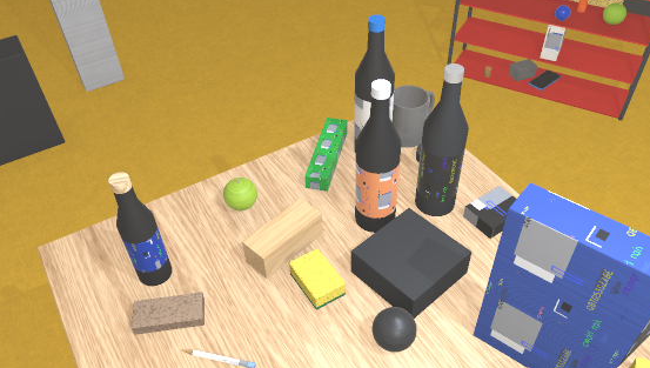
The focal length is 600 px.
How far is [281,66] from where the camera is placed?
2849mm

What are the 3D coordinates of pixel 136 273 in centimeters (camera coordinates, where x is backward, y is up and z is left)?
(-102.8, -15.5, 32.6)

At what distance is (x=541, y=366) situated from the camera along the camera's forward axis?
0.879 meters

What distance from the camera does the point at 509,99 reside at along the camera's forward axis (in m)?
2.612

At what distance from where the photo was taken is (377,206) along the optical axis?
1.059 m

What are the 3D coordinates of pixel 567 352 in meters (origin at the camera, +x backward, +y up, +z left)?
(-0.824, -0.234, -0.336)

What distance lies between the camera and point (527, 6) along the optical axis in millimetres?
2486

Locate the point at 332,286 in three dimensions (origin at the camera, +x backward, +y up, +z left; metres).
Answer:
(-0.983, -0.169, -0.011)

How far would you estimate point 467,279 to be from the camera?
102.7 centimetres

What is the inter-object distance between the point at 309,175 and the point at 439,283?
34.7cm

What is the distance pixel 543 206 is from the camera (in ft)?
2.431

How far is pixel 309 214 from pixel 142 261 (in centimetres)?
29.7

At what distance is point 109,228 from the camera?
113.6cm

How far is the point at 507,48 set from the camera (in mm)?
2576
